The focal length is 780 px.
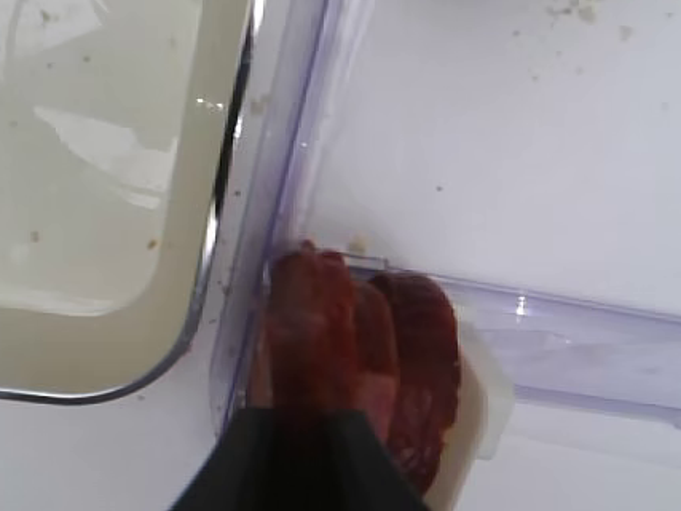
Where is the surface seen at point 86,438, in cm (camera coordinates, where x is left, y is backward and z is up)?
(7.2, -22.0, -5.2)

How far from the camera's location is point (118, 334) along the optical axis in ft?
0.646

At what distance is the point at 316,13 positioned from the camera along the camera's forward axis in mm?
181

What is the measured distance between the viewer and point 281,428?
108mm

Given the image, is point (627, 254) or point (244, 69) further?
point (627, 254)

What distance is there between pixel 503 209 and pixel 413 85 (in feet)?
0.141

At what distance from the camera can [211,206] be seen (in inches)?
6.69

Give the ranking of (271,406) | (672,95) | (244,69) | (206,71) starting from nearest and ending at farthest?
1. (271,406)
2. (244,69)
3. (206,71)
4. (672,95)

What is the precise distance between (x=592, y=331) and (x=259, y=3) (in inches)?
5.45

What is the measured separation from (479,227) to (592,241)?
0.033m

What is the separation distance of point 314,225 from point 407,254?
27 millimetres

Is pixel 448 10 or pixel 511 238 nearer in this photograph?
pixel 448 10

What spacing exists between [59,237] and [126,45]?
5.1cm

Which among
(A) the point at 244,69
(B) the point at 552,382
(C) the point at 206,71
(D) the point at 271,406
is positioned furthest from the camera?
(B) the point at 552,382

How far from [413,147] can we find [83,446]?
12.5cm

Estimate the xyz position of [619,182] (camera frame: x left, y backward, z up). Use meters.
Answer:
(-0.074, -0.212, 0.019)

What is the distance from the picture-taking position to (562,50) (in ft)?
0.637

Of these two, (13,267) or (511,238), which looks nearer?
(13,267)

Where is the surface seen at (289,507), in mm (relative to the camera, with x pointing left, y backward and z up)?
(6, -89, -29)

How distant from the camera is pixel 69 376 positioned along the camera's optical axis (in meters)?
0.187

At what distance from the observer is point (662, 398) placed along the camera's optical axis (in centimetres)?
24.6

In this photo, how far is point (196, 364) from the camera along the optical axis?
215 mm

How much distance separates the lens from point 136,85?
0.178m
